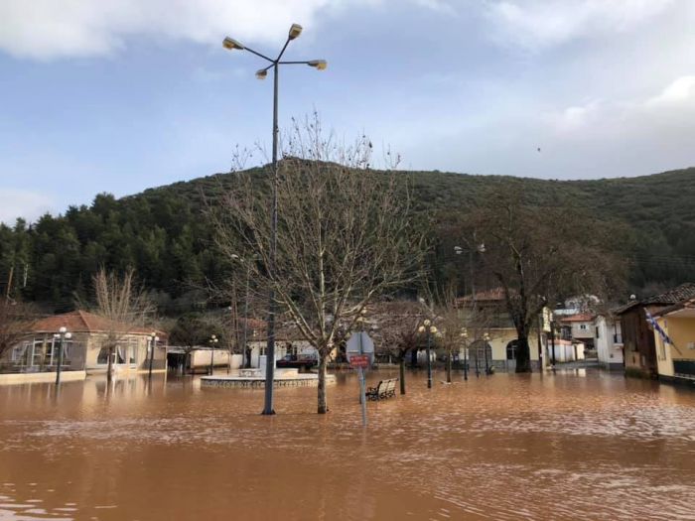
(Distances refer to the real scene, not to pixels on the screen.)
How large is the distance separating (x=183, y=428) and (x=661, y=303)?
95.8ft

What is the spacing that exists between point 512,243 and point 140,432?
1360 inches

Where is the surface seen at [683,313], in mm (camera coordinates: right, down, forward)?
(16379, 2565, 26844)

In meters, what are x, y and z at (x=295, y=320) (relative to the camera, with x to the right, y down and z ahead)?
(-1.45, 1.66, 15.33)

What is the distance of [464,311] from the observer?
44781 millimetres

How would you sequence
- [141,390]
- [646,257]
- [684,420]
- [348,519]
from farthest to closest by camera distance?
[646,257] > [141,390] > [684,420] > [348,519]

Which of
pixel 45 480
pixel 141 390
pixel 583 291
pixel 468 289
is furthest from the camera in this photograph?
pixel 468 289

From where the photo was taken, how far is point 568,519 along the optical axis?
18.6 feet

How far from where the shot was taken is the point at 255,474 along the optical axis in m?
7.92

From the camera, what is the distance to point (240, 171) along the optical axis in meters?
16.6

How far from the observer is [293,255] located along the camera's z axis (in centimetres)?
1541

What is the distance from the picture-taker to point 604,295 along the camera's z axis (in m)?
39.1

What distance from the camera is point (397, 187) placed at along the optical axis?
17.6 m

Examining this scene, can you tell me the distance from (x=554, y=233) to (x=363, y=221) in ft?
94.2

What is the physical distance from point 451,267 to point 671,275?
29.6 metres

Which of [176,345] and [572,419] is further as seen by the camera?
[176,345]

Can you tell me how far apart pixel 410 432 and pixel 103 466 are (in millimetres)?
6373

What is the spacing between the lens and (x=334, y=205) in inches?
628

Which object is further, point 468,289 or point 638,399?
point 468,289

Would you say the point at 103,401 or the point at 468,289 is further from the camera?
the point at 468,289

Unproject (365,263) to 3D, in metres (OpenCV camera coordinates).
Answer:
(0.53, 0.09, 15.96)

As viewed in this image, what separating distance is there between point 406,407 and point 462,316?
2570cm

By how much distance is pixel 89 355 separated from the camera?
44844mm
